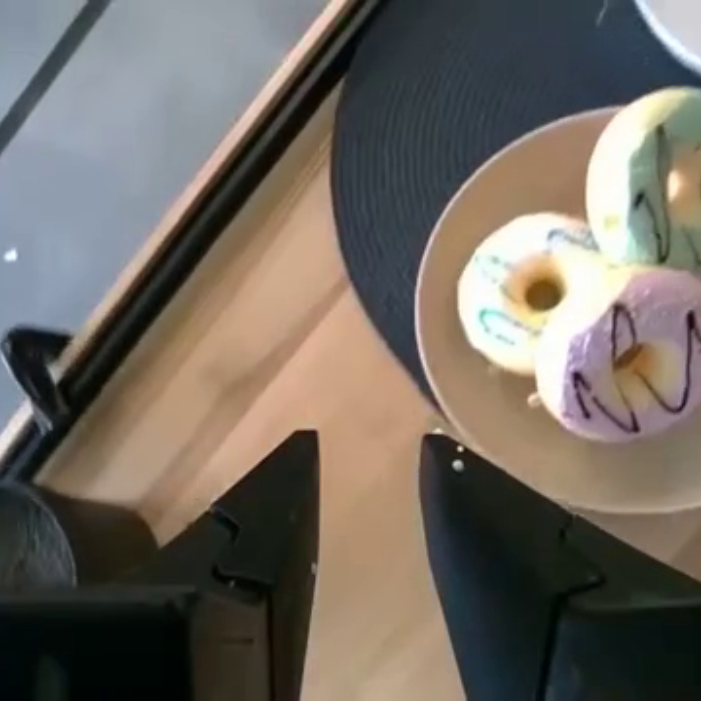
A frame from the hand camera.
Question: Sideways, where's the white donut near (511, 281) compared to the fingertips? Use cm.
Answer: right by 8.2 cm

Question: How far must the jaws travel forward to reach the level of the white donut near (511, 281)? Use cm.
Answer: approx. 21.2 cm

